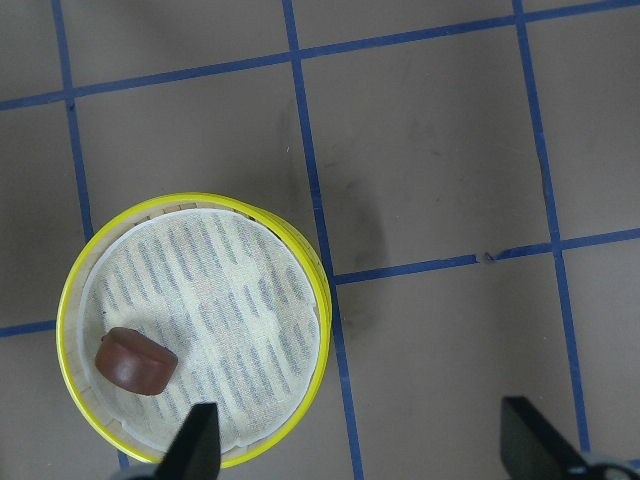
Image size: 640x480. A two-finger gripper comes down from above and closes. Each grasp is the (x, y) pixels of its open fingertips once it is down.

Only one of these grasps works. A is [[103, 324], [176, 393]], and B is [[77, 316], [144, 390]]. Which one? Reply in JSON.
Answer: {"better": "A", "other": "finger_hits_object"}

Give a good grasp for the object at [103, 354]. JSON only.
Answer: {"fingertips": [[123, 310], [159, 403]]}

